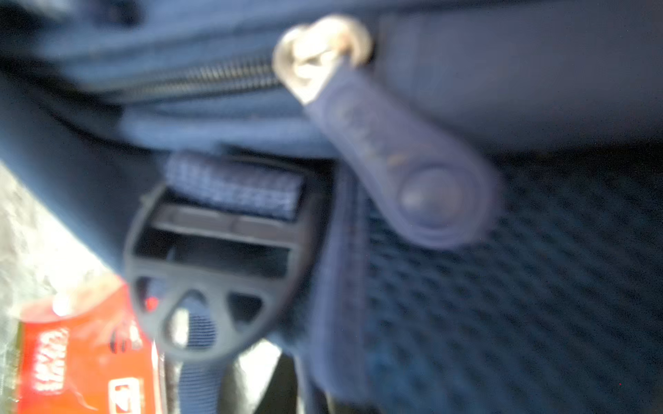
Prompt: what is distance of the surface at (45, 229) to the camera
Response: Estimated at 21.1 cm.

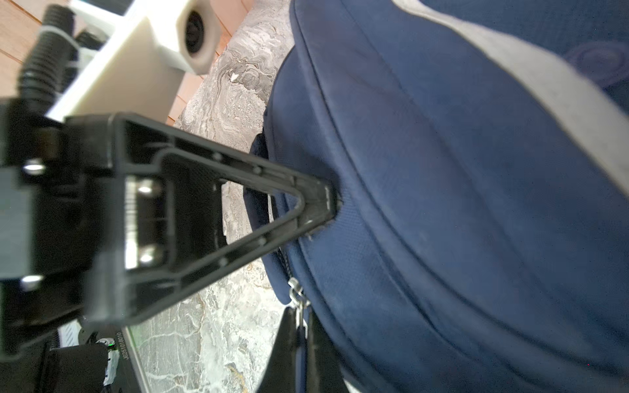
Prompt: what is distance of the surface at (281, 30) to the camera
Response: Estimated at 40.4 cm.

